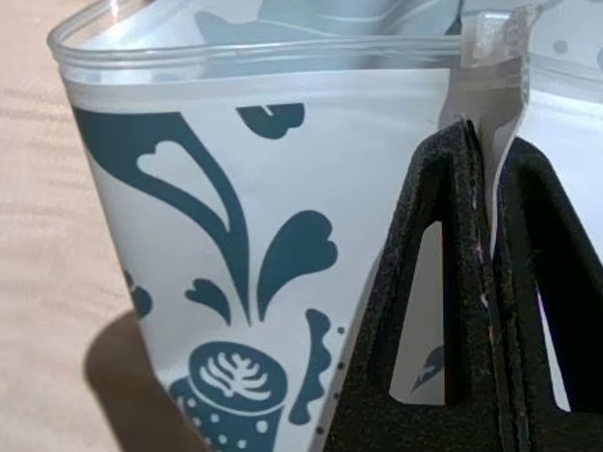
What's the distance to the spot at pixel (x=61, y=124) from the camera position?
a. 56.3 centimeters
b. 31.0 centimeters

b

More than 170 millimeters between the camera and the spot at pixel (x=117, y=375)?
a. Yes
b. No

a

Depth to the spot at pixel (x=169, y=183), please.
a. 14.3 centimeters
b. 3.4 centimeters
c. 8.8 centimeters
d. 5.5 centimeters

a

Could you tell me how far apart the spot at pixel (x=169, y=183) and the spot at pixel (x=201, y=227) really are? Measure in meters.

0.010 meters

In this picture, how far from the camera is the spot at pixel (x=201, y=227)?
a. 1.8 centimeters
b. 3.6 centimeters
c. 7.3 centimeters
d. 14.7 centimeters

d

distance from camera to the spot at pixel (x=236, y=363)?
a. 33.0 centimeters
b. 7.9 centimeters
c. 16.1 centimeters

c

